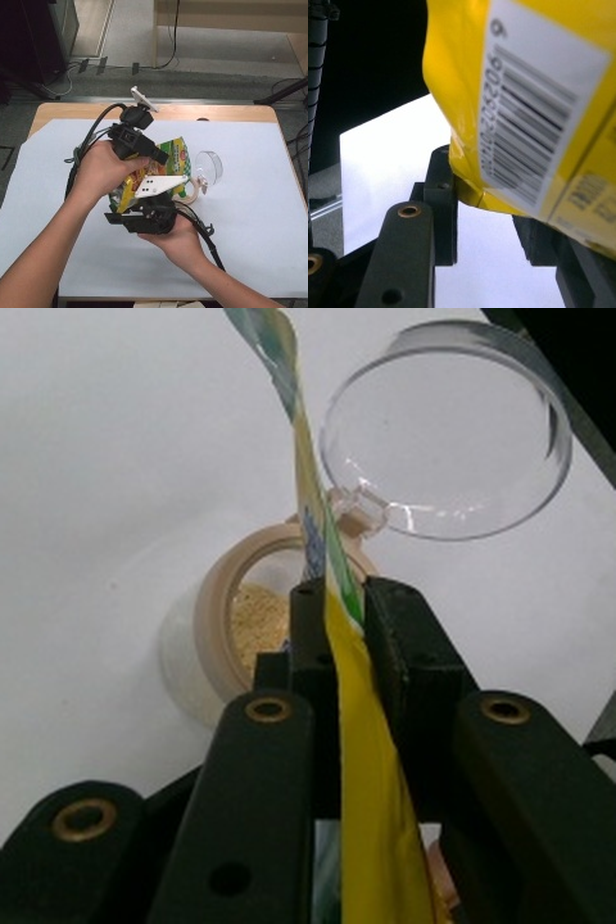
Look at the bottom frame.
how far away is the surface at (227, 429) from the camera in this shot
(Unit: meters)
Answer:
Its depth is about 0.312 m.
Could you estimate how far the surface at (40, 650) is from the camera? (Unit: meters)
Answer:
0.252 m or so.
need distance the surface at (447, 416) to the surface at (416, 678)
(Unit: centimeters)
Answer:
~13.0 cm
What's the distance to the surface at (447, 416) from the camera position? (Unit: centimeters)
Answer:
Roughly 18.4 cm from the viewpoint.
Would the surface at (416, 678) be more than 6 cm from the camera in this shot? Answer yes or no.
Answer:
Yes
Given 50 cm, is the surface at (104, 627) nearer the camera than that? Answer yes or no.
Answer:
Yes
